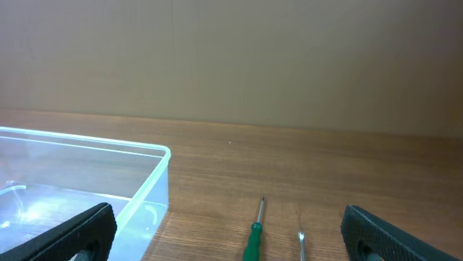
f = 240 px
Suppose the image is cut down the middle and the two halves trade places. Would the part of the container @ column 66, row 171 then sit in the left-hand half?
No.
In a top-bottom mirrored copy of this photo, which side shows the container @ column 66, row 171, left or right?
Left.
